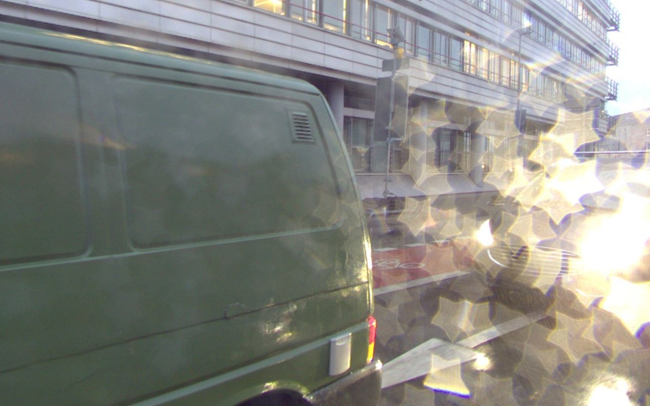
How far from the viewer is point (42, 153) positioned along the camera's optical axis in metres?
1.14

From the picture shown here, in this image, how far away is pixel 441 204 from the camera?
63.2 feet

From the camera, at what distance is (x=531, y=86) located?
101 ft

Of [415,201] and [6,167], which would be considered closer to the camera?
[6,167]

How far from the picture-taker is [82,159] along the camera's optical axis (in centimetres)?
120

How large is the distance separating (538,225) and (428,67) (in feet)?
54.1

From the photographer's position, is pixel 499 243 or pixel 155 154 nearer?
pixel 155 154

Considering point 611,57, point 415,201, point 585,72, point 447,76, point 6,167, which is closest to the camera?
point 6,167

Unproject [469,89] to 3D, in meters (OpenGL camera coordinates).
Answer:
(6.79, 5.22, -23.82)

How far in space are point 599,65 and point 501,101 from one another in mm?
22014

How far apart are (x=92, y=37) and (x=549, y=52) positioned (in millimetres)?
35188

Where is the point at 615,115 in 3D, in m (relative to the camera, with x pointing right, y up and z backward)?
(26.69, 7.97, -48.15)

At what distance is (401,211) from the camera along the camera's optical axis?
16080 mm

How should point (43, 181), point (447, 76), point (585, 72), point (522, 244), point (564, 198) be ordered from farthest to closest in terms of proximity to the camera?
point (585, 72)
point (447, 76)
point (564, 198)
point (522, 244)
point (43, 181)

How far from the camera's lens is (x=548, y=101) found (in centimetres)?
3251

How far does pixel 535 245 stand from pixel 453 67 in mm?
18489

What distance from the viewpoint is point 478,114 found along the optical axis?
26.5 meters

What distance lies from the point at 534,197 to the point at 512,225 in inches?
60.3

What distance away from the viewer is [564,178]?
7698 millimetres

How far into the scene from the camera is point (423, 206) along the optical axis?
1832 cm

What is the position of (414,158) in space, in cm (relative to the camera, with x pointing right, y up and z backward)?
(394, 195, -2249)

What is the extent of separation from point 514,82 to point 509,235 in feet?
82.8

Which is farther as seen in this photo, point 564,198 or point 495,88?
point 495,88
